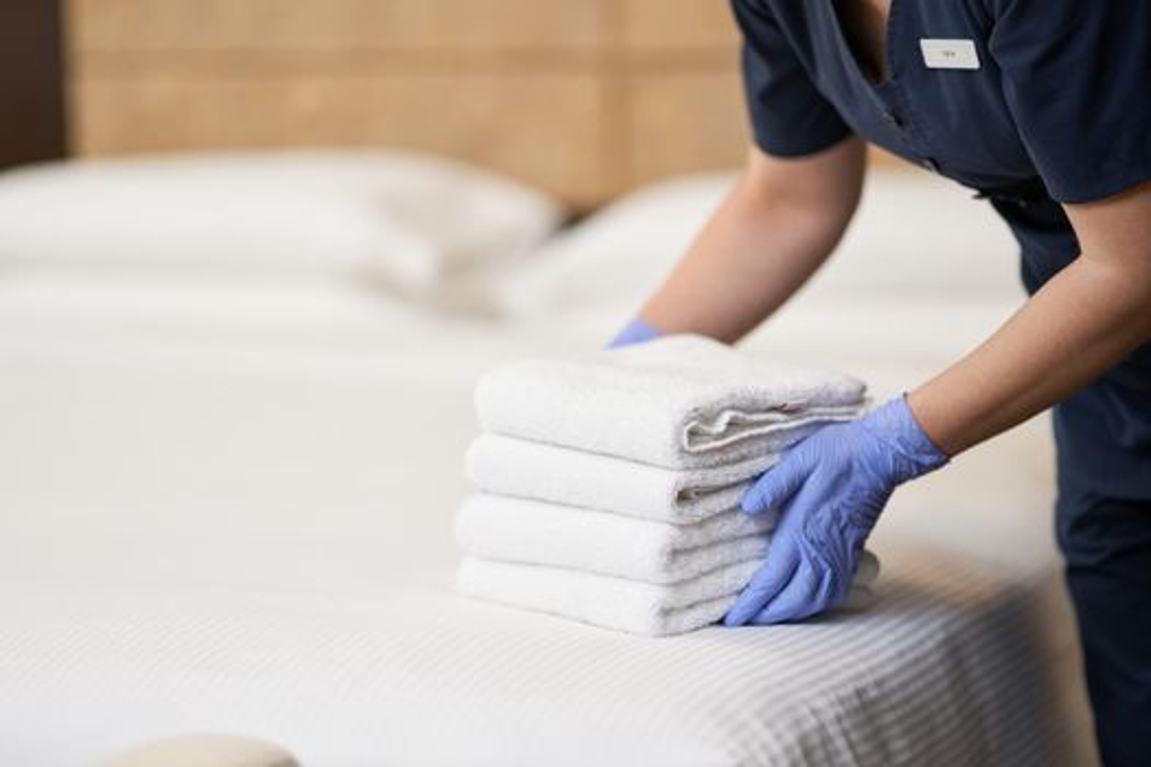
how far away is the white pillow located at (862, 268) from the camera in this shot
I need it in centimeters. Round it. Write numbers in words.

three hundred fifty-eight centimetres

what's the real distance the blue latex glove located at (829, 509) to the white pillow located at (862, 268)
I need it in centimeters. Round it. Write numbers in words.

one hundred forty-six centimetres

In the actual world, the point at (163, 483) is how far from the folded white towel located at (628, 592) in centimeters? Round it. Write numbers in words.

seventy-five centimetres

